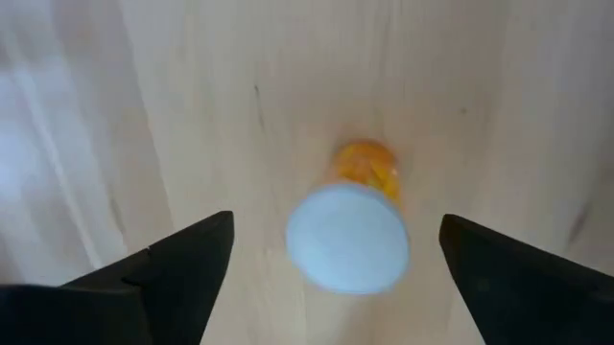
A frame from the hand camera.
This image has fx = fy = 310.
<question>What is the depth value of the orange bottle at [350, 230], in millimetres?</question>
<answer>The estimated depth of the orange bottle at [350, 230] from the camera is 105 mm.</answer>
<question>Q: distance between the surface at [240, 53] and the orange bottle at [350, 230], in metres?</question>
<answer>Taking depth into account, the surface at [240, 53] and the orange bottle at [350, 230] are 0.109 m apart.</answer>
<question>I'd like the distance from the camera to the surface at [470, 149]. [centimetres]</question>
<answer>From the lens, the surface at [470, 149] is about 15.0 cm away.</answer>
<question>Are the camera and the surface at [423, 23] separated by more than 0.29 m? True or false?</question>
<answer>False.</answer>
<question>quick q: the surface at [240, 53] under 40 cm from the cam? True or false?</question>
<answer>True.</answer>
